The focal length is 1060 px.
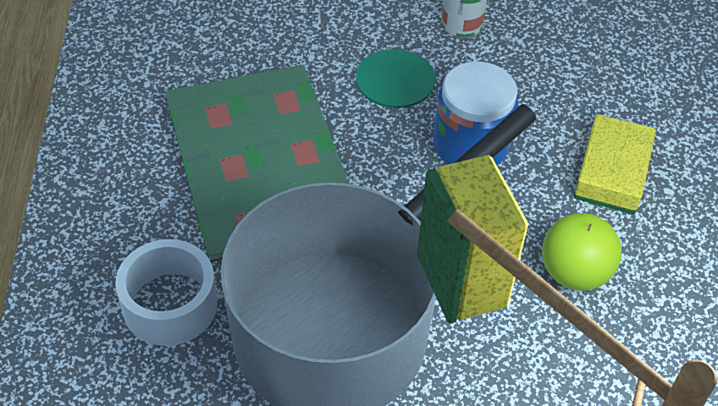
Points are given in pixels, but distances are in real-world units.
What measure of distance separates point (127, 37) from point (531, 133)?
0.509 meters

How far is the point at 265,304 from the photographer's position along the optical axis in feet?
3.535

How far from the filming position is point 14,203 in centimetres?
218.8

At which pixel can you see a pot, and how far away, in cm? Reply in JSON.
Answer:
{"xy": [334, 290], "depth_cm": 109.0}

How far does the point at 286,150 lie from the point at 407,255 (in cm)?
22.0

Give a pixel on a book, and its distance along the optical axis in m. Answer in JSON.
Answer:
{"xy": [250, 145], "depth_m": 1.198}

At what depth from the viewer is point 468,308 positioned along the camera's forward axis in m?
0.644

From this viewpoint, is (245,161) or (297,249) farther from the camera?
(245,161)

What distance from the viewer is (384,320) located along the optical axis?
1.070m

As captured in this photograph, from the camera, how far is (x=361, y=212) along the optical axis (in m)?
1.059

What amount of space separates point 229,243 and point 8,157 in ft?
4.682

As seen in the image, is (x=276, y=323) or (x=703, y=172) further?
(x=703, y=172)

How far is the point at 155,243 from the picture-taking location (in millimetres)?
1068

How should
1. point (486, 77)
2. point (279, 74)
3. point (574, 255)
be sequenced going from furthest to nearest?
1. point (279, 74)
2. point (486, 77)
3. point (574, 255)

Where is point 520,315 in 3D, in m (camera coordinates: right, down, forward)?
(0.164, 0.114, 1.083)

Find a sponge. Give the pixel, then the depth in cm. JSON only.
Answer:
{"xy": [461, 260], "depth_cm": 59.9}

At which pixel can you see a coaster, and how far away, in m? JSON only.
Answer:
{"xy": [395, 78], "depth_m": 1.282}

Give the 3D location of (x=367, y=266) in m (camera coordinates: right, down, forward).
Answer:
(0.009, 0.066, 1.110)

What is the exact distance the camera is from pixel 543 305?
1.090m

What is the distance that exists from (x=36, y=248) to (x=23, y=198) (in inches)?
44.75

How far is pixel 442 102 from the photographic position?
1.154m
